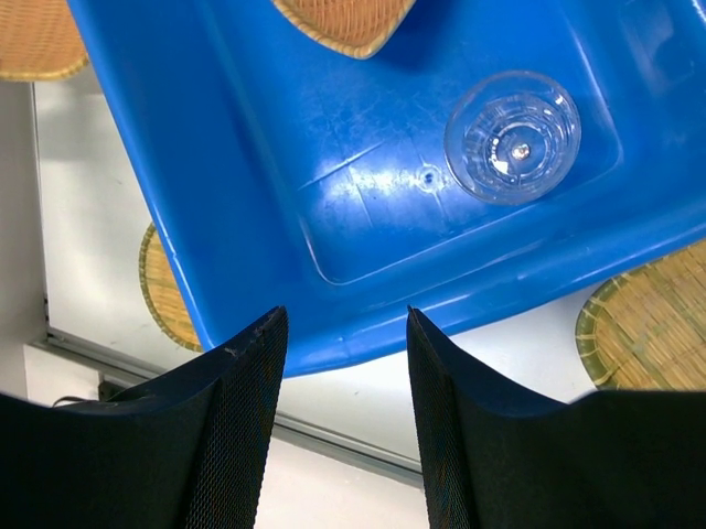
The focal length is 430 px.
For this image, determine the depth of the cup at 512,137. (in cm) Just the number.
35.0
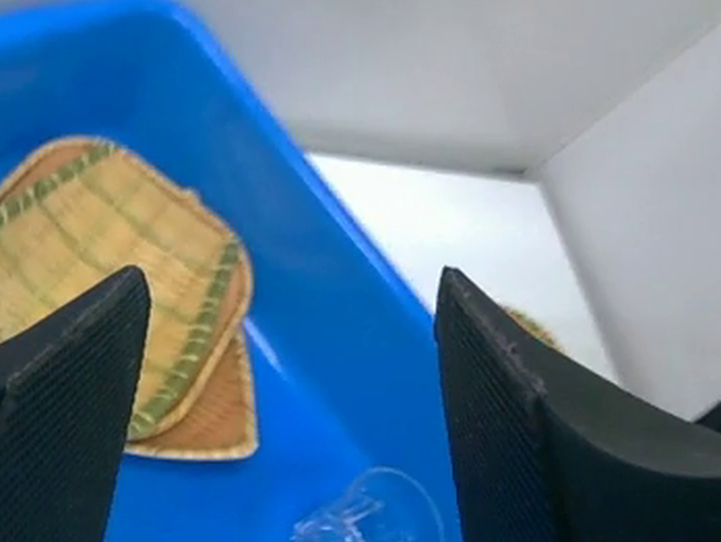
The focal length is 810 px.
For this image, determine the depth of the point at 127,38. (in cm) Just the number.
58.3
